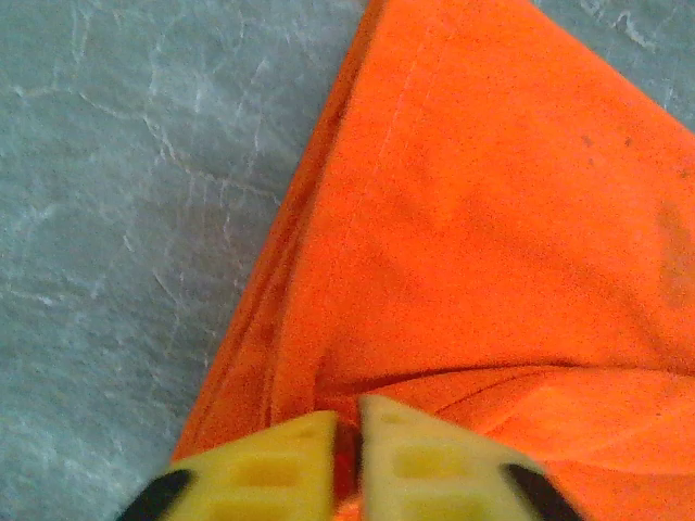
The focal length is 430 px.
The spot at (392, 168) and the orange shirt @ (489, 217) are 0.03 m apart.
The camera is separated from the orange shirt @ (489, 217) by 0.11 m.
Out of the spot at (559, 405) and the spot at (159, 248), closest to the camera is the spot at (159, 248).
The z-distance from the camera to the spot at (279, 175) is 0.10 m.
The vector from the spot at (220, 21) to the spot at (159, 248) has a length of 0.05 m.
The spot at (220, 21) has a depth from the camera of 0.10 m.
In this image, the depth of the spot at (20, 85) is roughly 0.09 m.
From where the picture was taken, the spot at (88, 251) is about 0.10 m away.
